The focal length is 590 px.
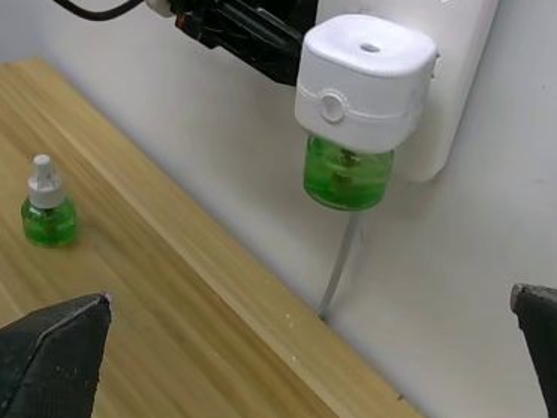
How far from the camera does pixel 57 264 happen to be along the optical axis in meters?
0.49

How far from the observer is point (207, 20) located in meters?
0.33

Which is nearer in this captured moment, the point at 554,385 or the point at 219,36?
the point at 554,385

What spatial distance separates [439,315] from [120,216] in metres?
0.30

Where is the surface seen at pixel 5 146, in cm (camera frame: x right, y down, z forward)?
(-27.9, -6.4, 59.1)

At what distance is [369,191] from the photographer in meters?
0.28

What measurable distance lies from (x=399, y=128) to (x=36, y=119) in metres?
0.49

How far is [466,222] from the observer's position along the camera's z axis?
13.83 inches

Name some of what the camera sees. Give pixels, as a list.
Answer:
- thin cable (339,271)

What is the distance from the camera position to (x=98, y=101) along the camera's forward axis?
0.67 metres

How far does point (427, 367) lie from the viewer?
1.386 feet

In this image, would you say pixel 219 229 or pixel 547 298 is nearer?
pixel 547 298

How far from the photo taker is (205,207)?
0.58 metres

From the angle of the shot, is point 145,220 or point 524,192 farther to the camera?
point 145,220

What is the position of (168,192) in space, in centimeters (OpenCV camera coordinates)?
(-10.9, -1.6, 57.7)

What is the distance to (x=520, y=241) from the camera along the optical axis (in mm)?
329

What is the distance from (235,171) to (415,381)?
0.23 meters

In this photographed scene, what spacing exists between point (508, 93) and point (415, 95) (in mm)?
72
